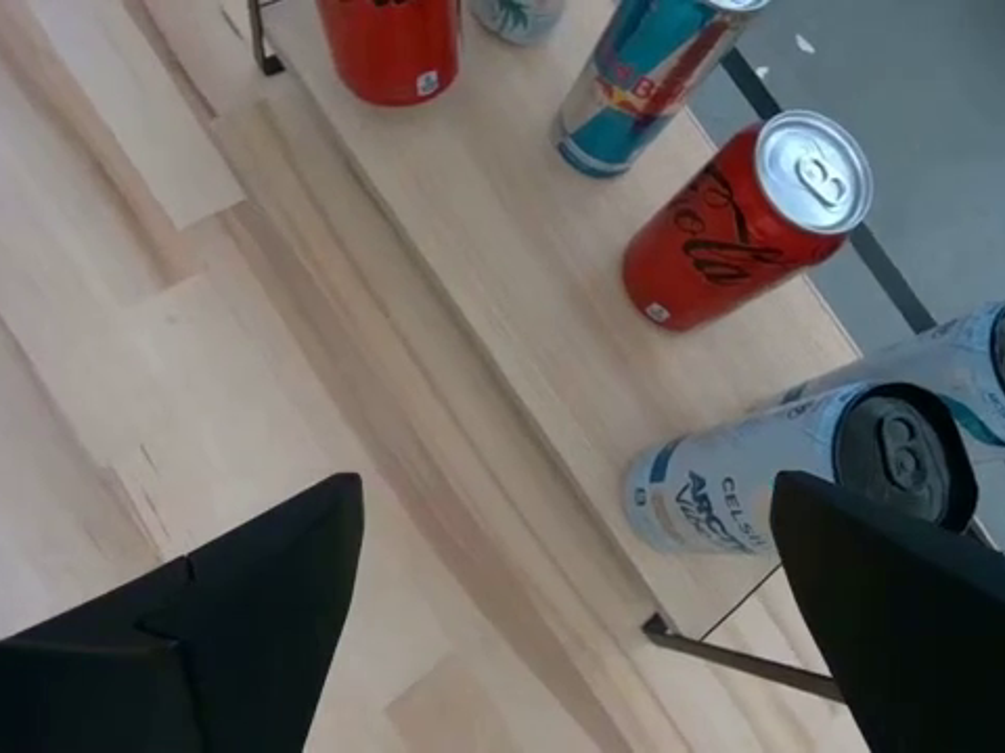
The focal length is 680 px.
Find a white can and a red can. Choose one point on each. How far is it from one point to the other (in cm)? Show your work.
White can: pixel (867, 436), depth ≈ 21.4 cm
Red can: pixel (756, 220), depth ≈ 26.9 cm
Difference in the image plane ≈ 8.3 cm
Depth difference = 26.9 − 21.4 = 5.5 cm
Distance = √(difference in the image plane² + depth difference²) = √(8.3² + 5.5²) = 10.0 cm
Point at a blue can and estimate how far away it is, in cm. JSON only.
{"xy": [668, 38], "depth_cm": 28.3}
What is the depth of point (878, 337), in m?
1.540
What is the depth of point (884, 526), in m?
0.083
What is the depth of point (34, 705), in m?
0.043
